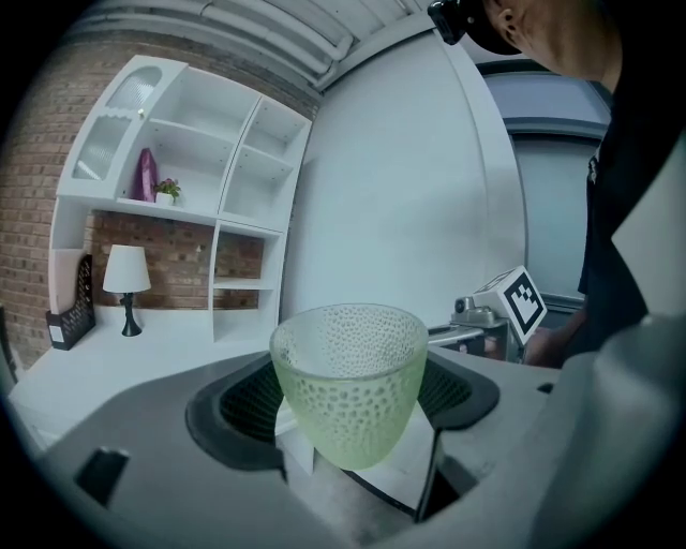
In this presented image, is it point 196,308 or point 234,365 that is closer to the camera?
point 234,365

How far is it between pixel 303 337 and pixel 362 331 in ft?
0.123

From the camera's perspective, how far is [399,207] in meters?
0.563

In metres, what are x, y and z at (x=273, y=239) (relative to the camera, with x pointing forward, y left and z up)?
(0.737, 0.344, 0.159)

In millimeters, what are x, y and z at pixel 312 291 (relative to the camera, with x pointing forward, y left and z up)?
(854, 175, -100)

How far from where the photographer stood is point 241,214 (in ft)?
2.424

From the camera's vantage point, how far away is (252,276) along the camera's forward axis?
895 mm

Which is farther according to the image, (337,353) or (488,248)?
(488,248)

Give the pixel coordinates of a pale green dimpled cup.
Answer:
[351, 377]

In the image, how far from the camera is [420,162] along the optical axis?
1.660 ft

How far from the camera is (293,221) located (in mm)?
1040

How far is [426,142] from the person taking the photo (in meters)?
0.486

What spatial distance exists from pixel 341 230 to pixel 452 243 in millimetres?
475

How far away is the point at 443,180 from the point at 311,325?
610mm

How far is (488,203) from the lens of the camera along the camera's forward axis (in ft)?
1.095

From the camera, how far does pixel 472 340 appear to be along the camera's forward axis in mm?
131

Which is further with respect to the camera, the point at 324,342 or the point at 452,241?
the point at 452,241

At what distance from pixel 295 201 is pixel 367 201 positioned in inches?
24.00
